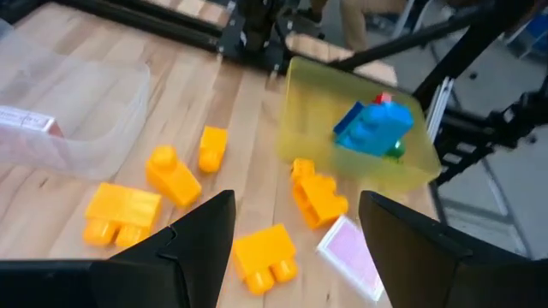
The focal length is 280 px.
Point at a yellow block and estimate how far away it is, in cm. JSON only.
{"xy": [122, 210], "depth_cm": 28.0}
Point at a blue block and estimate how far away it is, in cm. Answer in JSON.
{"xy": [378, 127], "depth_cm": 36.4}
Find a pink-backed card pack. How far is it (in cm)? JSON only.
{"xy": [343, 249], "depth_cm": 34.3}
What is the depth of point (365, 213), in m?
0.100
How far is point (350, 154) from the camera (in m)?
0.391
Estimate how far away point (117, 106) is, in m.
0.393
